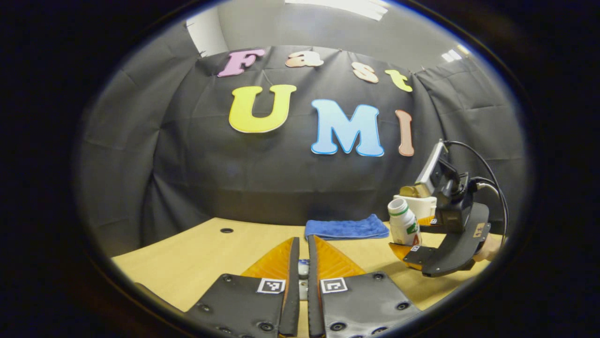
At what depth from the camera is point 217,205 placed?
26.82 inches

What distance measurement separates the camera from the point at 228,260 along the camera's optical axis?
0.33 meters

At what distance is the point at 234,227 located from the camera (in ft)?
1.96

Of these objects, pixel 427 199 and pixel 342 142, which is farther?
pixel 342 142

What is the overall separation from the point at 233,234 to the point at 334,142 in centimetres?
65.8

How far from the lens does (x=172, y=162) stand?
61.0 centimetres

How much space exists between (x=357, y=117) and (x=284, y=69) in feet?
1.88

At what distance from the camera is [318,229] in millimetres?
573

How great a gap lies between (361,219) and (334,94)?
78.8 cm

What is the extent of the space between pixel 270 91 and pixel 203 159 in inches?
21.99

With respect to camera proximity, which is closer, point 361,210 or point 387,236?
point 387,236

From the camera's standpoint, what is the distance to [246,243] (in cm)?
46.3

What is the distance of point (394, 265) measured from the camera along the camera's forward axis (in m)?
0.28

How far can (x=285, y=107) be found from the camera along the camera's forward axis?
0.71m

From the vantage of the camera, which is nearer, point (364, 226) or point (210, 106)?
point (364, 226)

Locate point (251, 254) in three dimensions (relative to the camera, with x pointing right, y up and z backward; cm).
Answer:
(-15.2, -29.3, -38.9)

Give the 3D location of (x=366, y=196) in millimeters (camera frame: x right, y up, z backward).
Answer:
(331, -141, -691)

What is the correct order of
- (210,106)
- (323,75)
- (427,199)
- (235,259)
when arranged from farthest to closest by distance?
(323,75) → (210,106) → (427,199) → (235,259)

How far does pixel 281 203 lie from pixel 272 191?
0.252ft

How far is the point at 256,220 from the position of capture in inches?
27.31

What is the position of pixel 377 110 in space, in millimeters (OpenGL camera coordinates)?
(448, 411, -722)

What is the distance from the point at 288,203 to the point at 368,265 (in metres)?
0.47

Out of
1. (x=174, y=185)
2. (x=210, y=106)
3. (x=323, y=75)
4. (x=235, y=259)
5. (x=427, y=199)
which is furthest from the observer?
(x=323, y=75)
